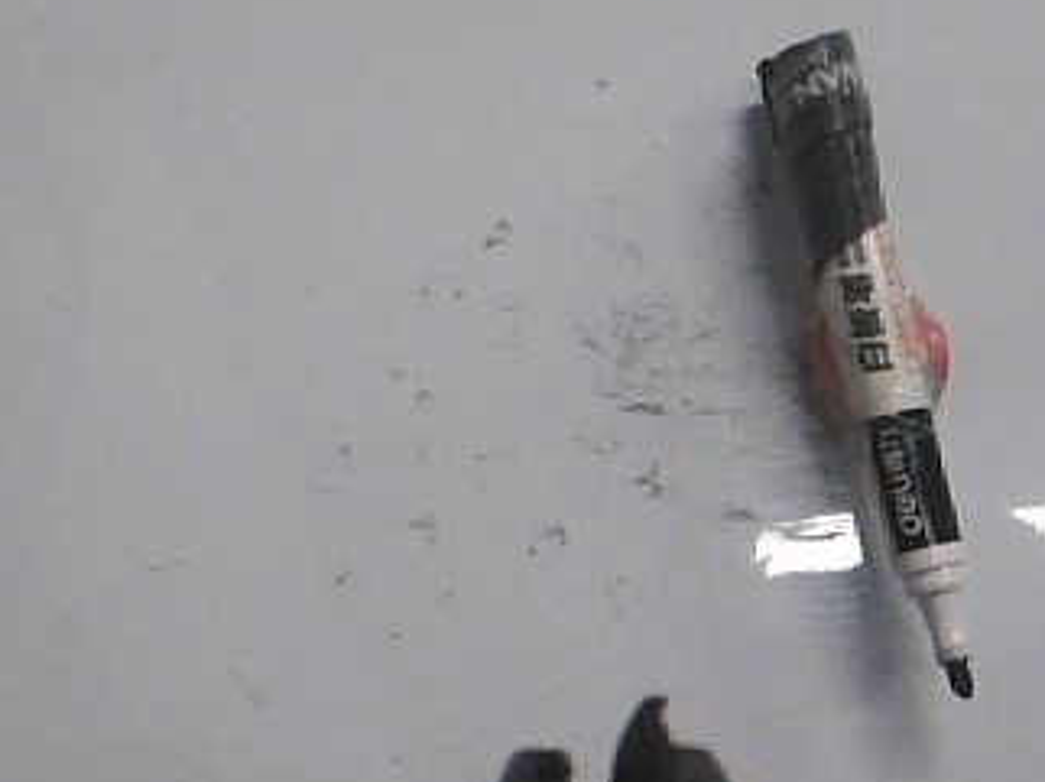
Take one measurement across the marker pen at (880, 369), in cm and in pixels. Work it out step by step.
Real size: about 13.1 cm
Edges: (784, 54), (969, 656)
Size in the image = sqrt((969 - 784)^2 + (656 - 54)^2) = 630 px
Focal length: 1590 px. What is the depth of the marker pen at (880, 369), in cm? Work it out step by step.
Distance = focal length * real size / size in the image = 1590 * 13.1 / 630 = 33.1 cm
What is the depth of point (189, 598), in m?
0.353
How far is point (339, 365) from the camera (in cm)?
35.6
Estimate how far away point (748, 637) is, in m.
0.345
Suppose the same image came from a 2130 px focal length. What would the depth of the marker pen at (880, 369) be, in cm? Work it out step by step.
Distance = focal length * real size / size in the image = 2130 * 13.1 / 630 = 44.3 cm
